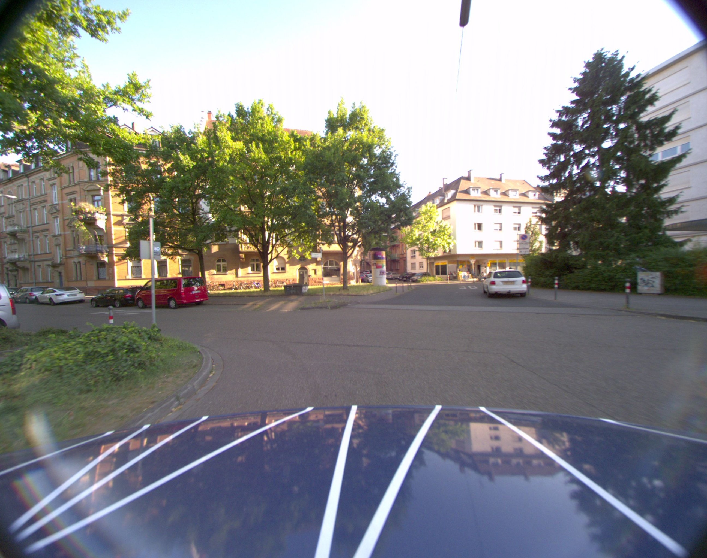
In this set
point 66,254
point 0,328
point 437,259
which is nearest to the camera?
point 0,328

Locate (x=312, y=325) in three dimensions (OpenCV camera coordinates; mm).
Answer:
(-1473, 1508, 8552)

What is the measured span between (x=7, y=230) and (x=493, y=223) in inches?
2655

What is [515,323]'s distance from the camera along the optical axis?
7.36 metres

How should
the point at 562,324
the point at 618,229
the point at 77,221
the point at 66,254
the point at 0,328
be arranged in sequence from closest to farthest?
the point at 562,324 < the point at 0,328 < the point at 618,229 < the point at 77,221 < the point at 66,254

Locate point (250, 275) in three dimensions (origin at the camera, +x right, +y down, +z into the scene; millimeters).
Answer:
(-12946, -836, 30710)

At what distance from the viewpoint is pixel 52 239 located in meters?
30.6

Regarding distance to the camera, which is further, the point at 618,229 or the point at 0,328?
the point at 618,229

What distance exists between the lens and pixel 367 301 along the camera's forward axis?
1381 centimetres

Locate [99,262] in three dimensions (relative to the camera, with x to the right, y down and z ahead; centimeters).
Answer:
(-2893, -221, 2808)

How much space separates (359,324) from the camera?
26.1 ft

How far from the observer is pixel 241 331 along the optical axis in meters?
8.04

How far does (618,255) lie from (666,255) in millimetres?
1794

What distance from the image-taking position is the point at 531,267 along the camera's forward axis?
18535 mm

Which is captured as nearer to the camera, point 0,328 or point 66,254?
point 0,328

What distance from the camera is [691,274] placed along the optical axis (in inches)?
433

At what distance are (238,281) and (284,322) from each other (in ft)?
78.6

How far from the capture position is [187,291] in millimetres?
15102

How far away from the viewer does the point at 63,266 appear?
29.4 metres

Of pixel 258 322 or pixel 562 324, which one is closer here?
pixel 562 324

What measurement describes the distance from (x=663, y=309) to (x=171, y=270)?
1493 inches

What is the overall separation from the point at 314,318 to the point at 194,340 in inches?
168

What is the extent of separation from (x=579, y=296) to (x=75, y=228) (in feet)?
153
